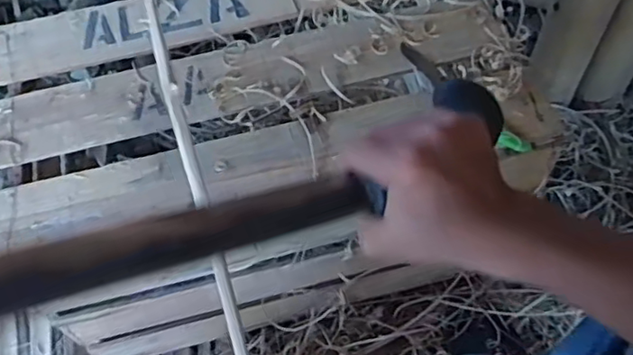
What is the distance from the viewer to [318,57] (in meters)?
0.666

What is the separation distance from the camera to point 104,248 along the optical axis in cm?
31.2

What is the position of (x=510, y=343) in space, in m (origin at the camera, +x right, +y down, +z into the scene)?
(0.251, 0.217, 0.804)

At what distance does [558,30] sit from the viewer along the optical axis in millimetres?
892

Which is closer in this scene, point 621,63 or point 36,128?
point 36,128

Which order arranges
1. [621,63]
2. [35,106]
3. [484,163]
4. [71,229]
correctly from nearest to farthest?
[484,163], [71,229], [35,106], [621,63]

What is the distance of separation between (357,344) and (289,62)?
15.25 inches

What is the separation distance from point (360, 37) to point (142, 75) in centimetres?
25.1

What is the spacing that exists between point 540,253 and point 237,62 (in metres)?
0.417

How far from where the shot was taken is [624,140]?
1.006m

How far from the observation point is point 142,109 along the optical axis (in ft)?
2.119

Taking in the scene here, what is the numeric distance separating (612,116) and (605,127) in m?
0.052

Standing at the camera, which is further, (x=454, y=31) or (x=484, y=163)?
(x=454, y=31)

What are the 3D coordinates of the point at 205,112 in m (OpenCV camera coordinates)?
(-0.121, -0.071, 0.637)

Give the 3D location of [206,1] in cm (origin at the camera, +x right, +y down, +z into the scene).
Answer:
(-13.7, -21.8, 72.9)

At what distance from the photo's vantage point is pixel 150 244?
321 millimetres

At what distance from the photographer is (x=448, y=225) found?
1.176ft

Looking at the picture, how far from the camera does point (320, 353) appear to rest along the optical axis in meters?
0.807

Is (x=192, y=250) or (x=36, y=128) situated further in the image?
(x=36, y=128)

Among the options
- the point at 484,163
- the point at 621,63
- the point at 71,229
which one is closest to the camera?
the point at 484,163

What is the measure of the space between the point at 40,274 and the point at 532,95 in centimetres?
50.7

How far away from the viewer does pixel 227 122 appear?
0.630 meters

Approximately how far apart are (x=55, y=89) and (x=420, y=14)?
1.405ft
